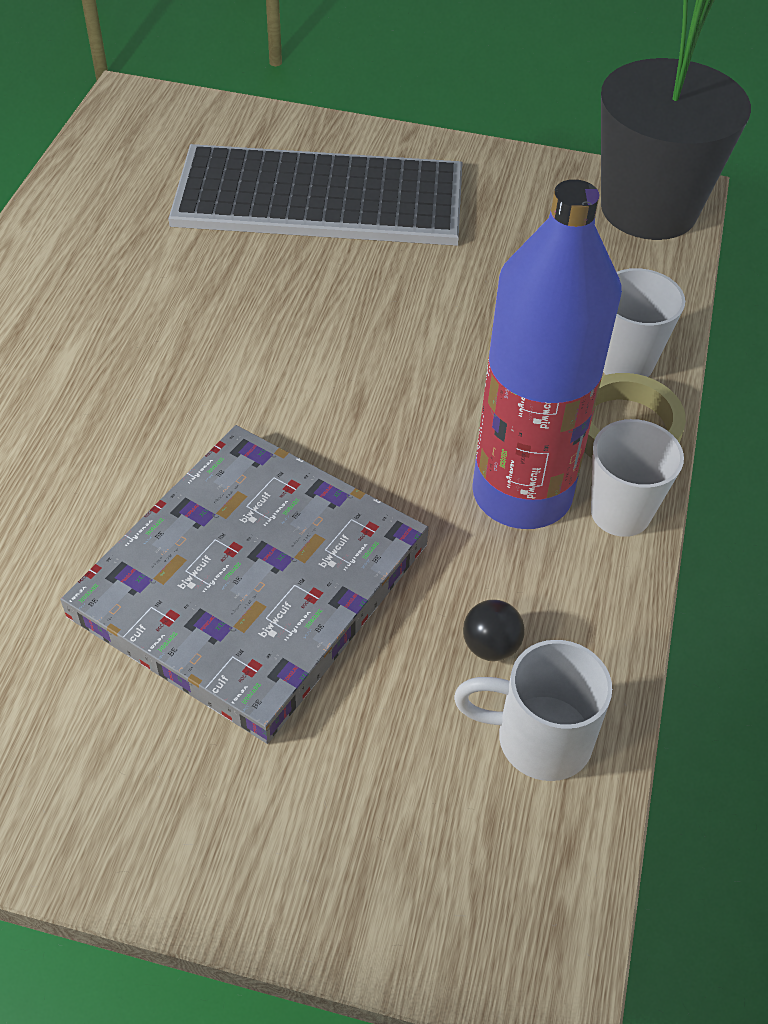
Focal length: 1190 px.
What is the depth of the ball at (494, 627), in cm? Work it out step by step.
Physical size ≈ 4.6 cm
Endpoints: (494, 599), (494, 660)
Apparent size = 660 − 599 = 61 px
Depth = focal length × physical size / apparent size = 1190 × 4.6 / 61 = 89.7 cm
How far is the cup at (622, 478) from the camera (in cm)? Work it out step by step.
Physical size ≈ 9.6 cm
Endpoints: (597, 523), (655, 424)
Apparent size = √((655 − 597)² + (523 − 424)²) = 115 px
Depth = focal length × physical size / apparent size = 1190 × 9.6 / 115 = 99.3 cm
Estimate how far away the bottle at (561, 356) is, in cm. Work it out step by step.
Physical size ≈ 8.5 cm
Endpoints: (491, 341), (603, 366)
Apparent size = √((603 − 491)² + (366 − 341)²) = 115 px
Depth = focal length × physical size / apparent size = 1190 × 8.5 / 115 = 88.0 cm
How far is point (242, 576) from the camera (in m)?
0.941
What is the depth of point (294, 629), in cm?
91.2
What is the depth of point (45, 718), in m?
0.890
